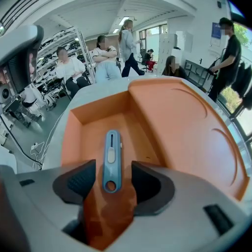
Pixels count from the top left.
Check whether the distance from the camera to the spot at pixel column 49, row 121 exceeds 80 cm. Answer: Yes
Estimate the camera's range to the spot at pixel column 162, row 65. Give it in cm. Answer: The spot at pixel column 162, row 65 appears at a camera distance of 246.9 cm.
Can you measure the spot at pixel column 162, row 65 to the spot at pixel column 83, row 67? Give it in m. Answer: The direct distance between the spot at pixel column 162, row 65 and the spot at pixel column 83, row 67 works out to 3.062 m.
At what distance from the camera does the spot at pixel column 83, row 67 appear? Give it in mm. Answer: Along the camera's viewing axis, the spot at pixel column 83, row 67 is 948 mm out.
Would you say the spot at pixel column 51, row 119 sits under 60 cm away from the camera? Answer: No
